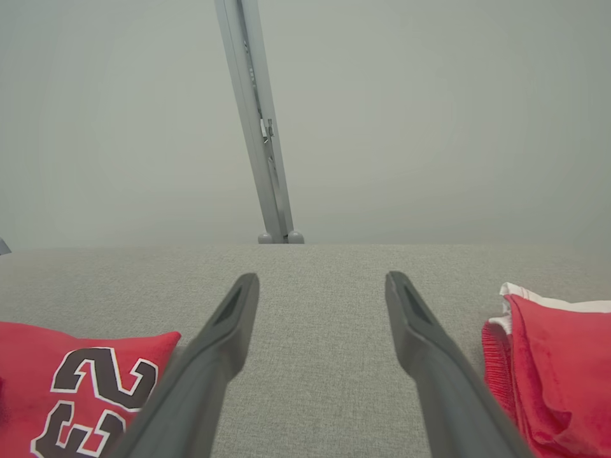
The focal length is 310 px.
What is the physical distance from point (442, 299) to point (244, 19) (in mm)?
617

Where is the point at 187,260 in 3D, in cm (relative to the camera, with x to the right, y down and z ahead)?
(-17.2, 4.6, 46.3)

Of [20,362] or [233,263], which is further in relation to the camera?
[233,263]

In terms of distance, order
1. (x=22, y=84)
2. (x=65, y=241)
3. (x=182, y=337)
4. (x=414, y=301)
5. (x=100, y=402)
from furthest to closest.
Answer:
(x=65, y=241) → (x=22, y=84) → (x=182, y=337) → (x=100, y=402) → (x=414, y=301)

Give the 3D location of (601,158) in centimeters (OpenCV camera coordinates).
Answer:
(55.1, -13.4, 56.0)

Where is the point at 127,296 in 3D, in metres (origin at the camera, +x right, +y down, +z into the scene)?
(-0.219, 0.083, 0.389)

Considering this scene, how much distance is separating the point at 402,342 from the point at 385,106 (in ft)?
2.005

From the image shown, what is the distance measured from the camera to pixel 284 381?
0.250 metres

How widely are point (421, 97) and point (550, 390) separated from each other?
55.1 centimetres

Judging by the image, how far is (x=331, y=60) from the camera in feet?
1.996

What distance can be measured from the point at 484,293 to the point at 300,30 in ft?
1.808

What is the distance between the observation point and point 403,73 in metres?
0.588

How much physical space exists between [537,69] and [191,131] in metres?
0.683

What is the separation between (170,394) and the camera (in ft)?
0.207

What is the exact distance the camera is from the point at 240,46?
0.637 meters

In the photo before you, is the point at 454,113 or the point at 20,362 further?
the point at 454,113

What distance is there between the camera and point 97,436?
200 millimetres

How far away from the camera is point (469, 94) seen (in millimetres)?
574

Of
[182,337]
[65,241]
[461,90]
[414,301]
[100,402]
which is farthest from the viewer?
[65,241]

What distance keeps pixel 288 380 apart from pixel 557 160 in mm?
646

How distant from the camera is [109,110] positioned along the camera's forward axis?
0.754 m

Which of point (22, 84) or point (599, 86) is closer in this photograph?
point (599, 86)

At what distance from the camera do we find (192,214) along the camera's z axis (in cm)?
82.9
